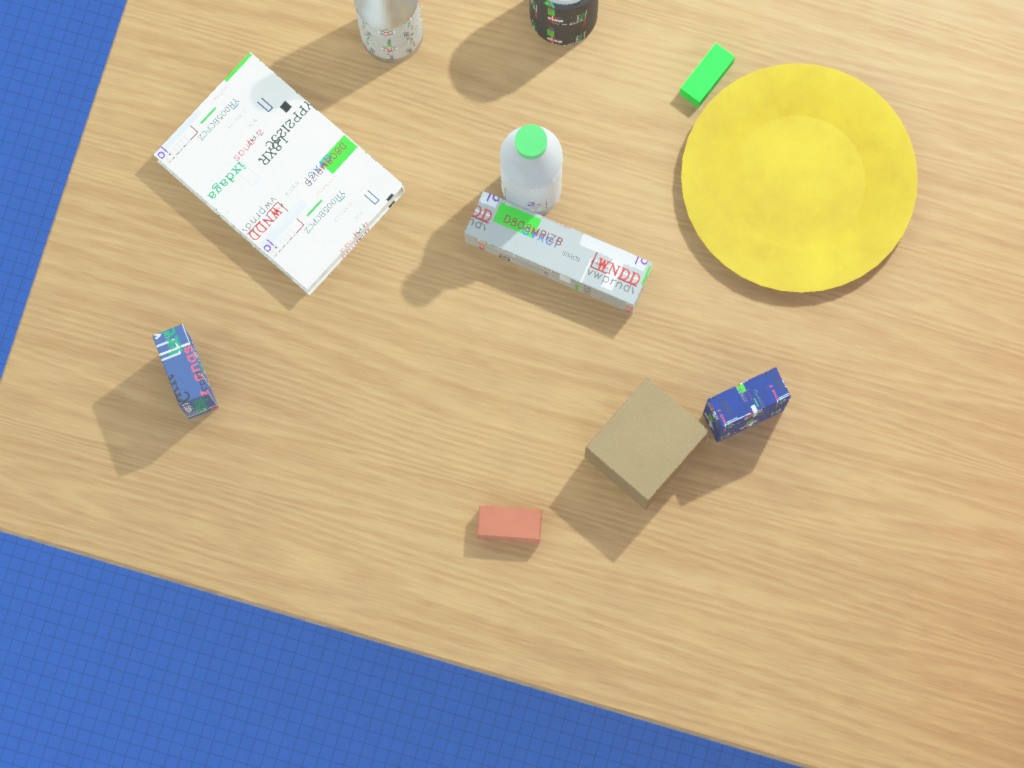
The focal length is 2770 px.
Please tell me the depth of the spot at pixel column 790, row 85 as seen from the camera. In m, please. Reply in plain English.
=> Judging by eye, the spot at pixel column 790, row 85 is 2.71 m from the camera.
Depth estimate for the spot at pixel column 239, row 109, please. In m, please. Reply in plain English.
=> The distance between the lens and the spot at pixel column 239, row 109 is 2.70 m.
Estimate the distance from the camera to the spot at pixel column 127, row 233. In m, please. Reply in plain English.
=> The depth at the spot at pixel column 127, row 233 is 2.70 m.
Tell me the distance between the camera and the box located at column 646, row 443. In m, please. Reply in plain English.
=> Along the camera's viewing axis, the box located at column 646, row 443 is 2.59 m out.
